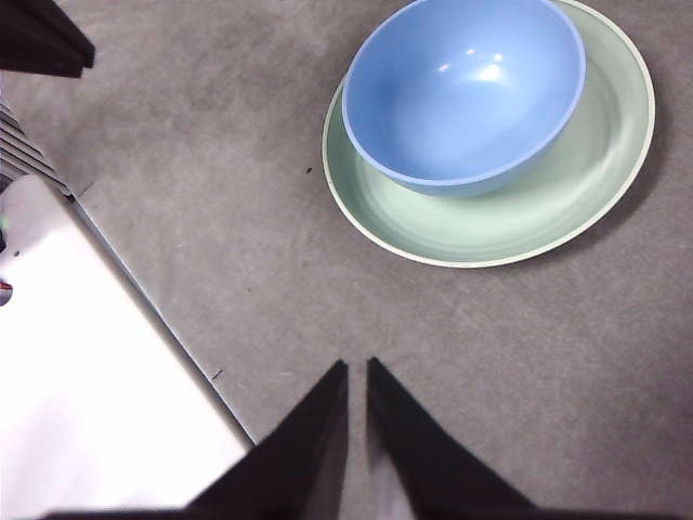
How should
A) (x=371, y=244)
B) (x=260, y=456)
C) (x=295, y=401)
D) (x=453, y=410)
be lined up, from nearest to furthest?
(x=260, y=456)
(x=453, y=410)
(x=295, y=401)
(x=371, y=244)

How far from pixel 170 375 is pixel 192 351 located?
2.1 cm

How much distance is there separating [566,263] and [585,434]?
93 mm

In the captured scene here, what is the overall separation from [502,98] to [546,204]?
8.1 centimetres

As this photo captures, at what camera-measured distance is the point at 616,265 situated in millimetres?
274

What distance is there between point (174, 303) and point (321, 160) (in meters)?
0.15

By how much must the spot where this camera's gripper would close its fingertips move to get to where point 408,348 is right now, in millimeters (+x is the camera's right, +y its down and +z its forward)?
(31, 25, 171)

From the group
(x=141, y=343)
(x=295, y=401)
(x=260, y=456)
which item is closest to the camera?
(x=260, y=456)

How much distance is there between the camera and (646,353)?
0.835 ft

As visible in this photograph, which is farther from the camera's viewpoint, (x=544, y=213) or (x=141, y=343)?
(x=141, y=343)

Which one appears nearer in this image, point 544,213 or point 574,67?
point 574,67

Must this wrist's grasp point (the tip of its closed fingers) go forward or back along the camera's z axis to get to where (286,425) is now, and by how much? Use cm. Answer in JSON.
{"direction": "back", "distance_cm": 3.4}

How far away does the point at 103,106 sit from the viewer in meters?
0.46

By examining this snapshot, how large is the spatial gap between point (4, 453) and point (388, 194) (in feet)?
1.10

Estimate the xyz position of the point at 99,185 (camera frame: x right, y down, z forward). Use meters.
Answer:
(-0.221, -0.063, 0.424)

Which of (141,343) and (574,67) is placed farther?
(141,343)

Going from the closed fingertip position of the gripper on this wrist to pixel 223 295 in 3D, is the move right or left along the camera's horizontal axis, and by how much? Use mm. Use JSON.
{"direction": "left", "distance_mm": 94}

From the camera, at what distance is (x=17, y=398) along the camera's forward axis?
36.8cm

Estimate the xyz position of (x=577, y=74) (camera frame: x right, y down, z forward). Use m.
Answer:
(0.118, -0.098, 0.260)

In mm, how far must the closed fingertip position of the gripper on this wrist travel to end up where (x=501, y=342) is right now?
177

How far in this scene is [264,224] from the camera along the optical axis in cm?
35.8

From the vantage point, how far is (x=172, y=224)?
1.258 ft

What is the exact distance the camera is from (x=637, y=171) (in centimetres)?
26.8

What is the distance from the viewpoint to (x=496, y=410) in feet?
0.88

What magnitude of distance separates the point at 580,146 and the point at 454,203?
0.08 meters

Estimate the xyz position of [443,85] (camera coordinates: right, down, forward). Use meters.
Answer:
(0.061, -0.119, 0.336)

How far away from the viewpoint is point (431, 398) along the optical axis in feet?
0.92
